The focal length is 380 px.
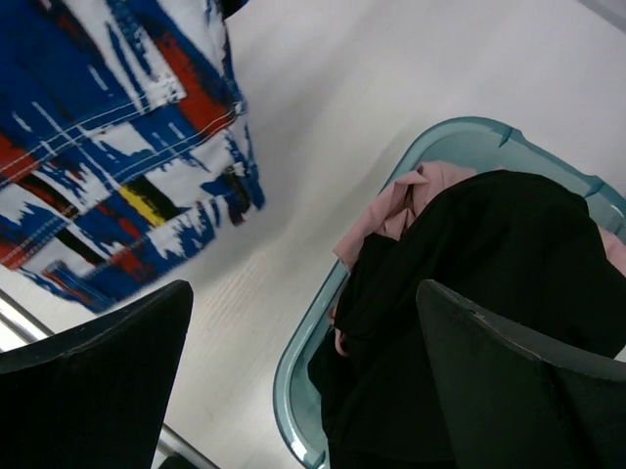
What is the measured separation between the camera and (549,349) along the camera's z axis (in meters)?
0.084

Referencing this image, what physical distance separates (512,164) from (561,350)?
1.120ft

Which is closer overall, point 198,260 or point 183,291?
point 183,291

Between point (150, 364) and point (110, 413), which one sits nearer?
point (110, 413)

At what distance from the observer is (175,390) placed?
403mm

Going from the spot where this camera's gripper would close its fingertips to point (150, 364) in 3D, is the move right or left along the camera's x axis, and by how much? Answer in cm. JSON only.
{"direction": "left", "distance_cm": 4.4}

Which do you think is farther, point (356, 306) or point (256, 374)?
point (256, 374)

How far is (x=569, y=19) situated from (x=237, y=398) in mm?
609

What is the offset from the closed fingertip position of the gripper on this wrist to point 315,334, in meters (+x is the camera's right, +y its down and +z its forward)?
(0.006, 0.067, 0.196)

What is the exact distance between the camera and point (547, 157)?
369mm

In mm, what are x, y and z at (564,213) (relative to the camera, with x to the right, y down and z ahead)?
(168, -16, 253)

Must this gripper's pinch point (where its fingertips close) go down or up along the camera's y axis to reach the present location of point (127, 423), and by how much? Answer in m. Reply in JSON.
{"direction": "down", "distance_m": 0.028}

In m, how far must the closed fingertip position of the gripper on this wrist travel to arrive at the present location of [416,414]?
0.145

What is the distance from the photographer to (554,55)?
1.548 feet

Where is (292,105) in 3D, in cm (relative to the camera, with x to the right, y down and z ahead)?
(-2.4, -15.7, 45.2)

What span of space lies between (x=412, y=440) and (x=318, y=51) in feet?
1.387

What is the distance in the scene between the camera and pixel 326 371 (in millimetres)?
342

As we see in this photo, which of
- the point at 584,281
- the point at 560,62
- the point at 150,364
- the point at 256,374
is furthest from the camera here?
the point at 560,62

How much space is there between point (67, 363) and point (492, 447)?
97 mm

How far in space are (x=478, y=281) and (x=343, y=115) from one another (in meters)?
0.280

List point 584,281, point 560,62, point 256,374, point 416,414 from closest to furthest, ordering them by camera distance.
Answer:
1. point 416,414
2. point 584,281
3. point 256,374
4. point 560,62

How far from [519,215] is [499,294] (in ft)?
0.172

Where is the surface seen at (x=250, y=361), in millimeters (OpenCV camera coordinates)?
(-67, 132, 410)

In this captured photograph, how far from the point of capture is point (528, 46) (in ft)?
1.550

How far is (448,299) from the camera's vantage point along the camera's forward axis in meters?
0.122

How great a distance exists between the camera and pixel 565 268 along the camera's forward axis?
0.268m

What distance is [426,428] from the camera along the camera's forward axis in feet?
0.768
